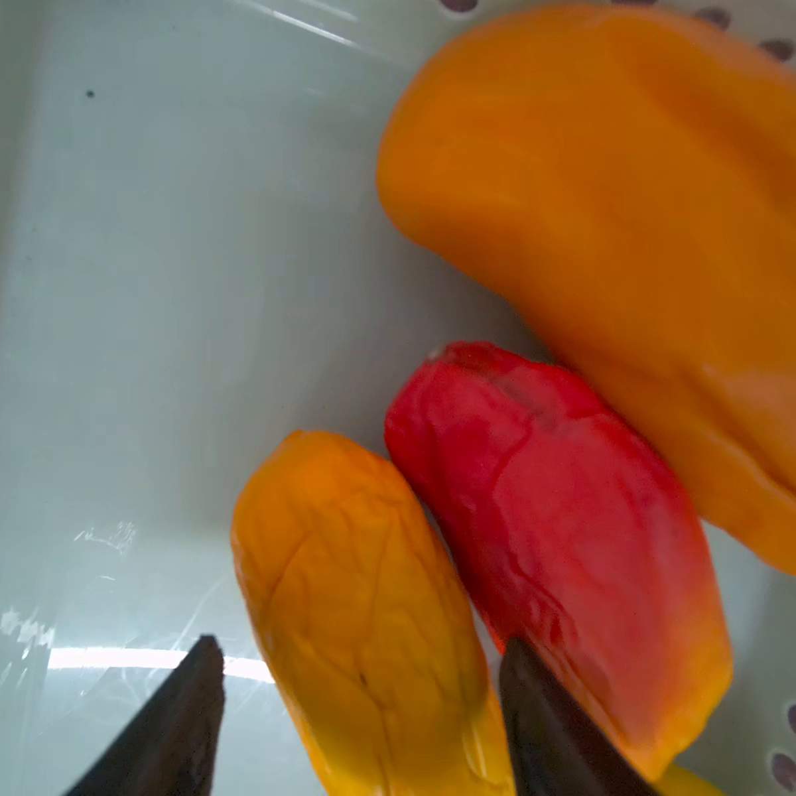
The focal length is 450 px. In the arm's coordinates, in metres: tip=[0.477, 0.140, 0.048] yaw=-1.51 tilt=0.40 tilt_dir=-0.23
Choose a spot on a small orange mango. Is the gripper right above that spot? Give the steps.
Small orange mango: at (355, 572)
Where the gripper would land: (360, 655)
Offset right in the image ≈ -0.003 m
Offset up in the image ≈ 0.023 m
Image right, in the arm's axes = (cos(yaw), sin(yaw)) = (cos(-1.51), sin(-1.51)) = (0.061, -0.998)
Image up, in the arm's axes = (-sin(yaw), cos(yaw)) = (0.998, 0.061)
Move = offset right × image right + offset up × image up = -0.003 × (0.061, -0.998) + 0.023 × (0.998, 0.061) = (0.023, 0.004) m
New position = tip + move = (0.477, 0.140) + (0.023, 0.004) = (0.500, 0.144) m
Length of the move = √(0.023² + 0.004²) = 0.023 m
Lined up (within 0.02 m)? 0.023 ≥ 0.02, so no
